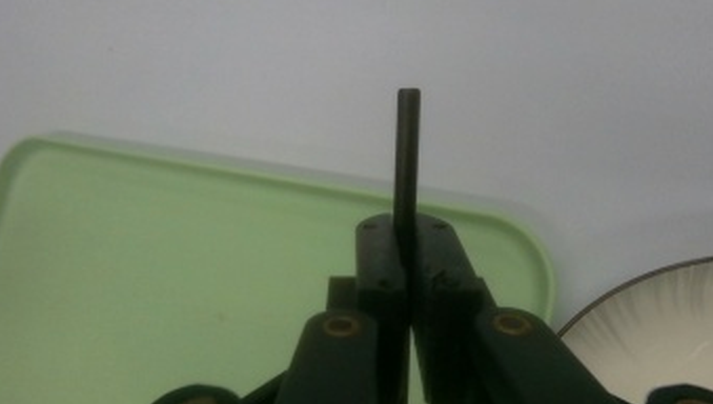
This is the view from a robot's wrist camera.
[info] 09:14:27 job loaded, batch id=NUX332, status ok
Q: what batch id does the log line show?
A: the batch id is NUX332.
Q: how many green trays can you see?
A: just one
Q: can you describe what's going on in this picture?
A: a black gripper is holding a thin dark rod upright in front of the camera. behind it there's a light green tray on a pale surface, and part of a round whitish dish with a dark rim shows at the right edge.
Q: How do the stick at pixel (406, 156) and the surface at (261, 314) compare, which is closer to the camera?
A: the stick at pixel (406, 156)
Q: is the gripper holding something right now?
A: yes, it's got a thin dark rod between its fingers.
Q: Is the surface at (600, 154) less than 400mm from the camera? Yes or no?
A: yes
